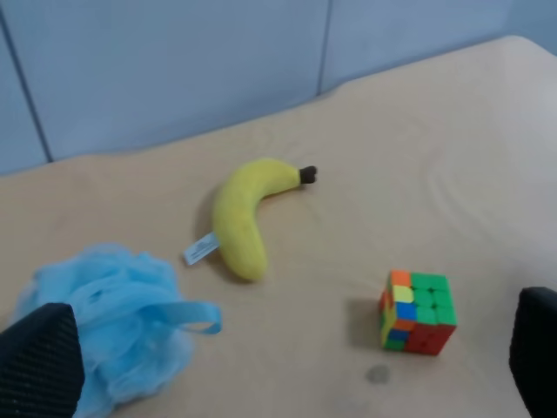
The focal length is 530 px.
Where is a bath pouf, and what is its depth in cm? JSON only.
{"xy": [114, 327], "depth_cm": 40.4}
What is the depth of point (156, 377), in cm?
42.5
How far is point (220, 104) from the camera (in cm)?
73.2
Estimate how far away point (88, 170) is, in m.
0.643
